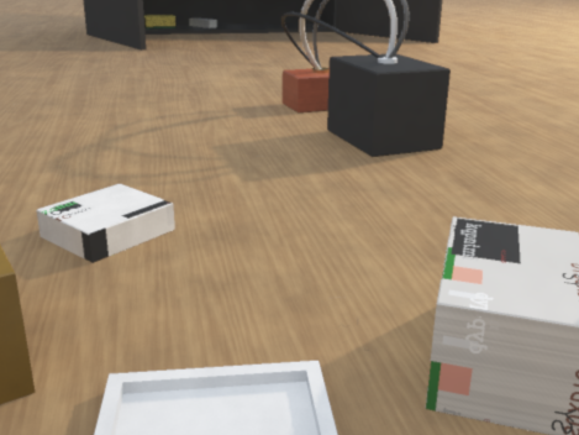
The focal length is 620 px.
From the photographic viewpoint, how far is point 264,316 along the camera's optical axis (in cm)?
42.3

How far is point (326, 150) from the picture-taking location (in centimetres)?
77.8

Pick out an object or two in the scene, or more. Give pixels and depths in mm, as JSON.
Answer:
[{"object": "box", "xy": [516, 329], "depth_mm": 305}]

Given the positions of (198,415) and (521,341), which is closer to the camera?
(521,341)

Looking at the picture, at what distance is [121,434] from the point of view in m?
0.32

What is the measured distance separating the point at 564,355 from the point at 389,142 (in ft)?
1.56

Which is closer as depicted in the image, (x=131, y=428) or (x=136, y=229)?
(x=131, y=428)

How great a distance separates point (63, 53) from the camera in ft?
4.84

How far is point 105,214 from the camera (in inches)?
20.32

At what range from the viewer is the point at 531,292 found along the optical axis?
0.32 meters

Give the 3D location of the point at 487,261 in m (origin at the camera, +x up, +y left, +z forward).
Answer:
(-0.025, -0.113, 0.355)

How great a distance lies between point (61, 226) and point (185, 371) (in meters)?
0.21

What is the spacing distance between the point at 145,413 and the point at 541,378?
203 millimetres

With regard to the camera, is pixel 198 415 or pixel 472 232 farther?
pixel 472 232

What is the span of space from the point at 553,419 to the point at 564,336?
0.05 metres

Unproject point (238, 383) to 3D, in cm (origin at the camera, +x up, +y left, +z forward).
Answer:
(-9.2, 2.8, 35.1)

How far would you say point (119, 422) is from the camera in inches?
12.79

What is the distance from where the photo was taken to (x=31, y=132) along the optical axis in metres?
0.84
